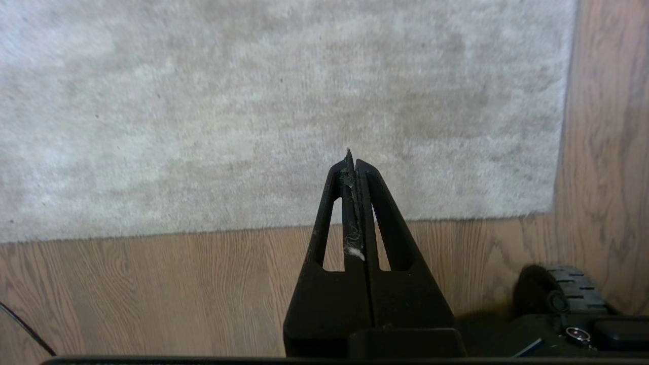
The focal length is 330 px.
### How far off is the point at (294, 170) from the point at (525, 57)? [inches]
15.5 inches

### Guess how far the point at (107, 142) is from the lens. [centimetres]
55.2 centimetres

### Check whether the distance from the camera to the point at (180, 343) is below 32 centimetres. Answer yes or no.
No

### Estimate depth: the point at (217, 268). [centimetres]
60.6 centimetres

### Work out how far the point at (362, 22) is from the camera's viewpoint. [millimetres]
489 millimetres

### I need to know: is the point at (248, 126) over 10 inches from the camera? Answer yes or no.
Yes

